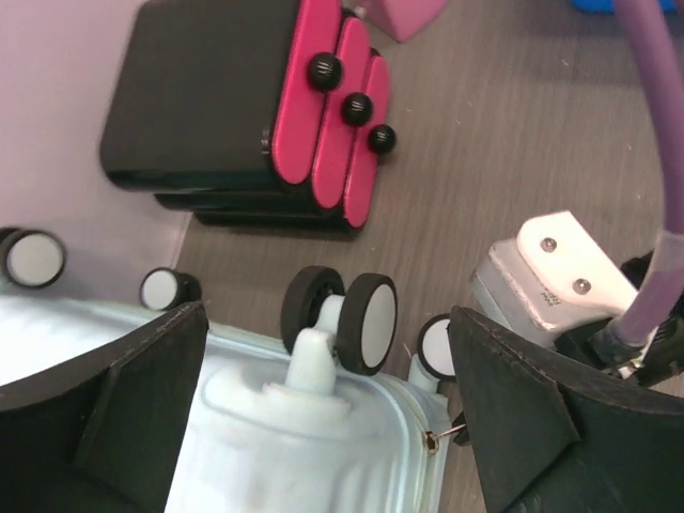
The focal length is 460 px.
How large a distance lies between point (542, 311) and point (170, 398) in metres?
0.126

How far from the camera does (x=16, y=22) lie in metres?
0.408

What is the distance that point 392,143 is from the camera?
45.7cm

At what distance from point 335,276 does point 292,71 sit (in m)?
0.169

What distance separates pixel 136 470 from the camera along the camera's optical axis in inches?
3.81

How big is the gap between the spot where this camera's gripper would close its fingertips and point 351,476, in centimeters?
11.6

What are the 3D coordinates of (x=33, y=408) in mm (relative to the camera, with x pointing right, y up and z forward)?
(-44, -22, 65)

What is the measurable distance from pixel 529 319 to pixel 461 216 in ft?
0.944

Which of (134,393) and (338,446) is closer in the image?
(134,393)

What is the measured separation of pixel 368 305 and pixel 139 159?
0.873ft

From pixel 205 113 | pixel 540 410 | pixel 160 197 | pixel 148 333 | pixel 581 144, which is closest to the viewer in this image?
pixel 540 410

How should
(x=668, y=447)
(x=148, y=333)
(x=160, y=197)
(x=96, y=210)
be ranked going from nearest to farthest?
1. (x=668, y=447)
2. (x=148, y=333)
3. (x=160, y=197)
4. (x=96, y=210)

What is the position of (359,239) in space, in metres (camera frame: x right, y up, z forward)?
(0.018, 0.017, 0.482)

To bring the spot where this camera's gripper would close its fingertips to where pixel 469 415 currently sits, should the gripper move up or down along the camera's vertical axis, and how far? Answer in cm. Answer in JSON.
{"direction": "down", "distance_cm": 2.5}

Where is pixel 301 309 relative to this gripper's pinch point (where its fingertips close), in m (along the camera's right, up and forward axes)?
(-0.015, -0.009, 0.094)

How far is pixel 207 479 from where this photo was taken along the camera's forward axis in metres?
0.212

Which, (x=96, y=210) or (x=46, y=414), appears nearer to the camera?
(x=46, y=414)

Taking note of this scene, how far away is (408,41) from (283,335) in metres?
0.408

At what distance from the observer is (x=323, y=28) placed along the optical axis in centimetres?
36.7

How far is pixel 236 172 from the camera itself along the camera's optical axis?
1.156 ft

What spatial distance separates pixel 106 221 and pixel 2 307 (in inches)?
6.99

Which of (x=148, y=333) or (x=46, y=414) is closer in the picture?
(x=46, y=414)

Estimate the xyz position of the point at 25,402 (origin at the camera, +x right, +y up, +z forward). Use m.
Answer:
(-0.048, -0.022, 0.069)

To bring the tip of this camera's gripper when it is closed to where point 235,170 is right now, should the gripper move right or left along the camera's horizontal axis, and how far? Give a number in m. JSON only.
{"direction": "left", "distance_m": 0.076}

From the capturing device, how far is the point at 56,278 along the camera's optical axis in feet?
1.387

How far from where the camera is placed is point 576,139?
16.30 inches

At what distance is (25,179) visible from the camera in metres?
0.431
